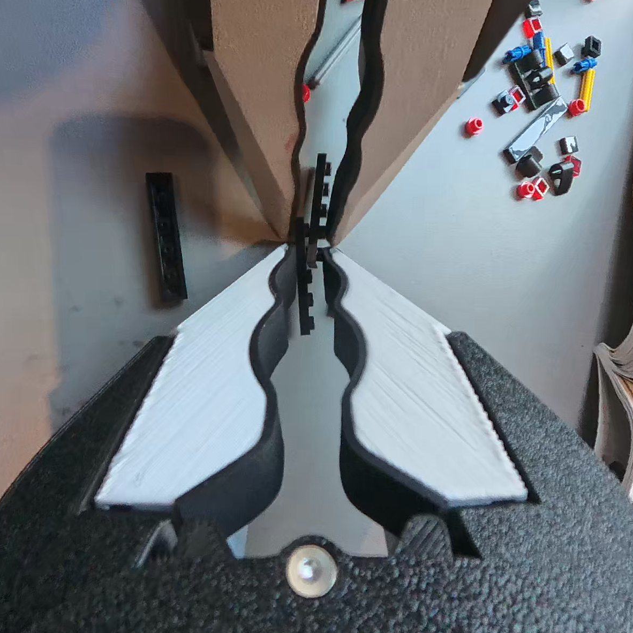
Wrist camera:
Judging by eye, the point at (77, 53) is 5.0 in from the camera.
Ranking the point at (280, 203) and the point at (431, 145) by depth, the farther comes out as the point at (431, 145).
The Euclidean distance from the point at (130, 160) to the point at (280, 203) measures 2.0 in.
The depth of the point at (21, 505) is 2.5 in.
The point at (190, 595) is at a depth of 2.0 in.
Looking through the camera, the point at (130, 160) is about 5.2 in away.
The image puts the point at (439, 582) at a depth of 2.1 in.
